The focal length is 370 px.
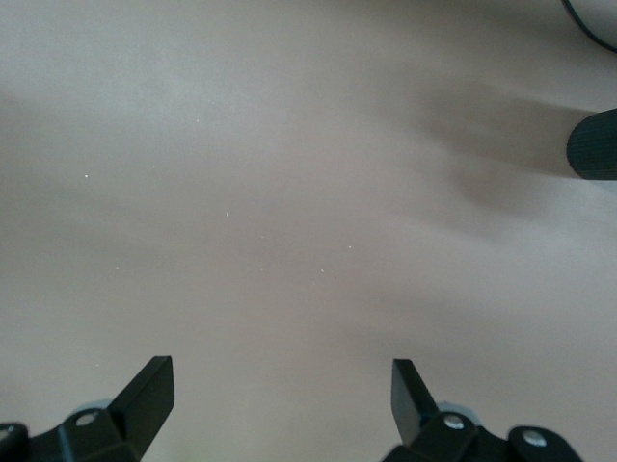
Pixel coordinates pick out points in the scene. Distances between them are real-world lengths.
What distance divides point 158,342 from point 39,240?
0.246m

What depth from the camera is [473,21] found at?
519 mm

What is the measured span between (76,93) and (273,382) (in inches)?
21.10

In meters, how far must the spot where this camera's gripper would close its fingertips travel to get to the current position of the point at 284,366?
0.465

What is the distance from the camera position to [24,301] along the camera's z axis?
595 millimetres

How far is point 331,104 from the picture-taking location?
21.23 inches

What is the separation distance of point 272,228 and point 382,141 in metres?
0.207

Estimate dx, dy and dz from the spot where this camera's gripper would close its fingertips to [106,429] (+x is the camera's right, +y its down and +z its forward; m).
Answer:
(-0.047, -0.003, -0.059)

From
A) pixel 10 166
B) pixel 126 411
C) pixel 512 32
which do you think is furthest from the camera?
pixel 10 166

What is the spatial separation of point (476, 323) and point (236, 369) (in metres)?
0.389

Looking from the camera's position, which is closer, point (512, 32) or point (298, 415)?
point (512, 32)

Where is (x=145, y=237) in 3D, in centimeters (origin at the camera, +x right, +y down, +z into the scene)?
(-25.6, 0.7, 57.5)

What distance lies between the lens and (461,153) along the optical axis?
0.545 metres

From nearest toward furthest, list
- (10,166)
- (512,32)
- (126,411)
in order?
(126,411), (512,32), (10,166)

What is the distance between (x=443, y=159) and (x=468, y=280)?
0.622 ft

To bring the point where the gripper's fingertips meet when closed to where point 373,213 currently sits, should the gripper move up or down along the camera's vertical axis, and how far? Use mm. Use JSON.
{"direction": "up", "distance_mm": 89}

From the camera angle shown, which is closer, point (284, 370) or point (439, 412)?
point (439, 412)

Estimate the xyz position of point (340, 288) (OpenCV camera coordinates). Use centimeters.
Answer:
(4.6, 8.6, 57.9)

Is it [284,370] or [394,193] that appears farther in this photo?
[284,370]

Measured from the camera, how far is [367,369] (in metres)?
0.598

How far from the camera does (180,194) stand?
0.564m

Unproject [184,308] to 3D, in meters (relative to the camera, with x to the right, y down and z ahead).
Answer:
(-0.200, 0.121, 0.590)

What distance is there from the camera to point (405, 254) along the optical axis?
22.39 inches

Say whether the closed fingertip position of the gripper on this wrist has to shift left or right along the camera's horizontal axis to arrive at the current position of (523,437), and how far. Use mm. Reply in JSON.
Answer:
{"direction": "right", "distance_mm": 66}

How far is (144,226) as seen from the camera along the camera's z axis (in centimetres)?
57.2

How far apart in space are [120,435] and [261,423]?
56.8 centimetres

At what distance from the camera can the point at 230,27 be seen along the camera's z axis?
0.528 meters
